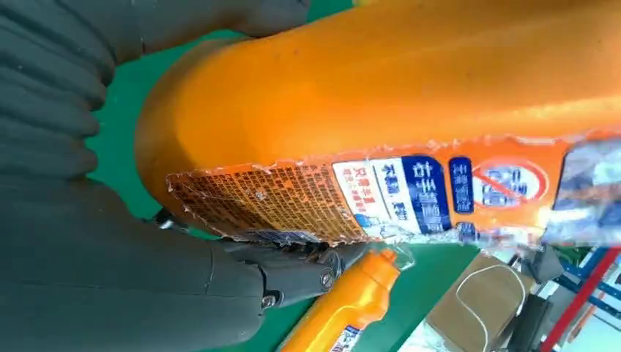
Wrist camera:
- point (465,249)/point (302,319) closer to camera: point (302,319)
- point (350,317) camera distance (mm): 385
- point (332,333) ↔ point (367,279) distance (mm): 77
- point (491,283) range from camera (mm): 699
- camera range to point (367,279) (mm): 393
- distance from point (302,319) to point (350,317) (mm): 69
